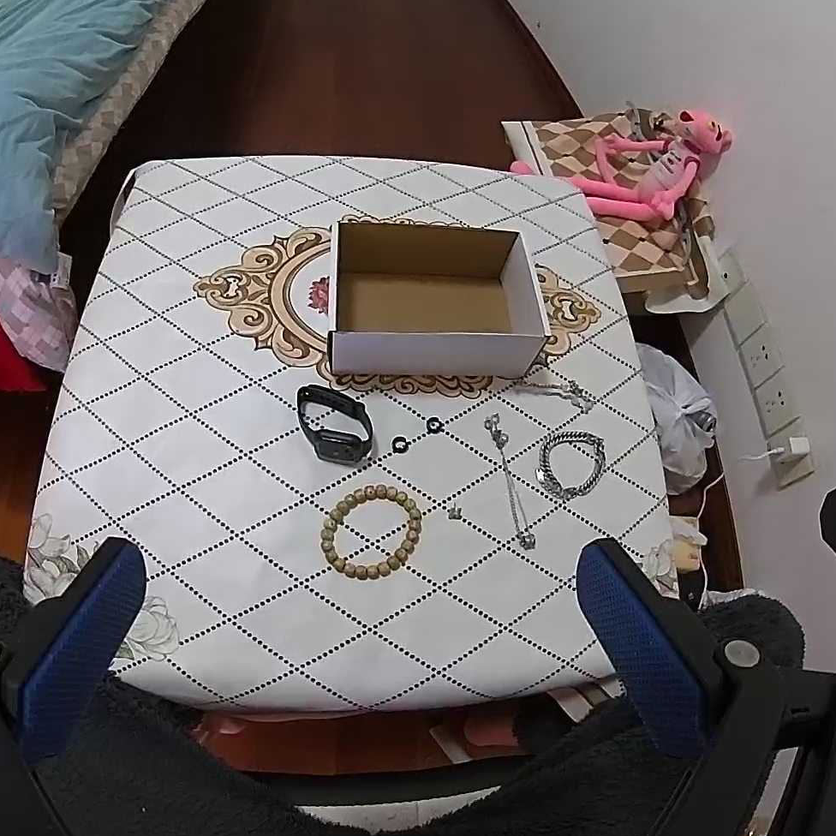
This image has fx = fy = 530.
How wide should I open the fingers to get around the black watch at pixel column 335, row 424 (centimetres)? 6.0 cm
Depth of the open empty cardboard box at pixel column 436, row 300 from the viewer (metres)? 0.503 m
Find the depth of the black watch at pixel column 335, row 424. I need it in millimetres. 442 mm
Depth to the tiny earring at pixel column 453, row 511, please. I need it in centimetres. 40.7 cm
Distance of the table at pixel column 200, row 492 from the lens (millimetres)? 408 mm
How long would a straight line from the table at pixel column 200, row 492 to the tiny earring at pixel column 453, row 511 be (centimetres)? 20.4 cm
